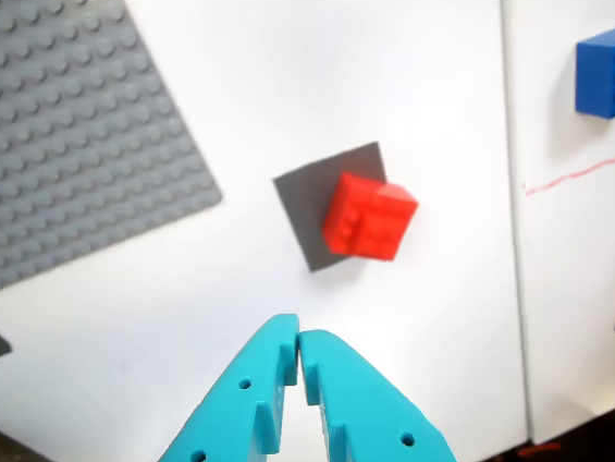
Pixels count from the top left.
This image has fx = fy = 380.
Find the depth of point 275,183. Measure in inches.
About 6.1in from the camera.
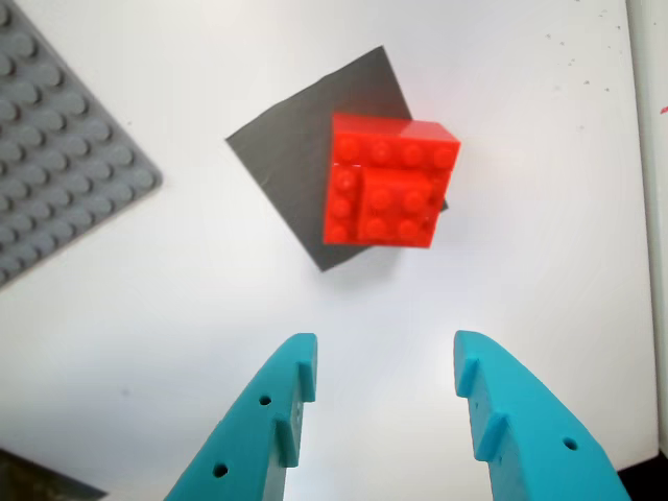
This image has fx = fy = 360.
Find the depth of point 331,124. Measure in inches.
About 3.8in from the camera.
